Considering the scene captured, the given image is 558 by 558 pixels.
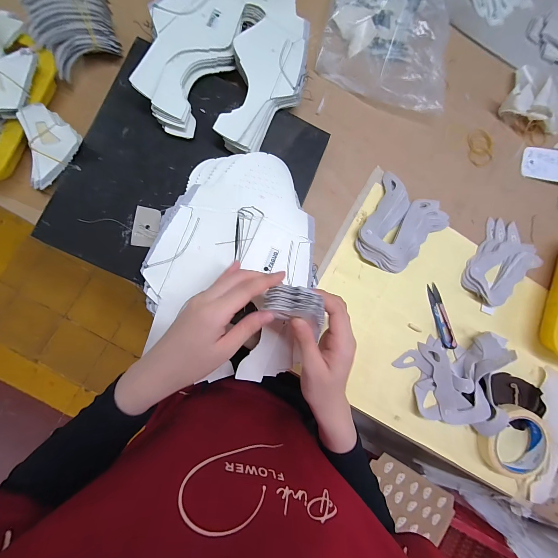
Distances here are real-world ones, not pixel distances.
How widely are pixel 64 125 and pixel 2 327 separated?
3.383ft

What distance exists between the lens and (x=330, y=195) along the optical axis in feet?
1.321

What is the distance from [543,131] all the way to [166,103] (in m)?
0.590

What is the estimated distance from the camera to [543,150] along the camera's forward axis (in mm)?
431

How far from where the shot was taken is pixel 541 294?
42.7 cm

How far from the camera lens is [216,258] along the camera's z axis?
329 millimetres

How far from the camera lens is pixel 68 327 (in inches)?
39.43

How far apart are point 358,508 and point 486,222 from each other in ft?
1.441

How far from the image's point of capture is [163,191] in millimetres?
351

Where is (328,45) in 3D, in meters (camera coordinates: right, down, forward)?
(0.076, -0.357, 0.401)

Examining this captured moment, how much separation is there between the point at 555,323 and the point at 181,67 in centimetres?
63.2

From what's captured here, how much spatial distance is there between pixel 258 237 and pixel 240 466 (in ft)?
0.797

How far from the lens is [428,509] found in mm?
582

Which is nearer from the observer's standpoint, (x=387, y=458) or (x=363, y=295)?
(x=363, y=295)

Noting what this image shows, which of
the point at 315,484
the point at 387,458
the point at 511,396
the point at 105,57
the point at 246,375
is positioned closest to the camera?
the point at 315,484

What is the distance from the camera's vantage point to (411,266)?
15.86 inches

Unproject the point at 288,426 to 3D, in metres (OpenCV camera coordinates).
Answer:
(0.012, 0.185, 0.330)

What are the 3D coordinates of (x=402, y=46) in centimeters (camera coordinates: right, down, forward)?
(19.0, -35.8, 40.5)

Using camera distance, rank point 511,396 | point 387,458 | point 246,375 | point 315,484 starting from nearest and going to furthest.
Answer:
point 315,484, point 246,375, point 511,396, point 387,458

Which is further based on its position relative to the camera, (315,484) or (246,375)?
(246,375)

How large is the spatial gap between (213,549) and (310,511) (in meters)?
0.086

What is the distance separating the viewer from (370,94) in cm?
40.5

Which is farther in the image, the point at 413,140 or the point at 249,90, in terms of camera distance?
the point at 413,140
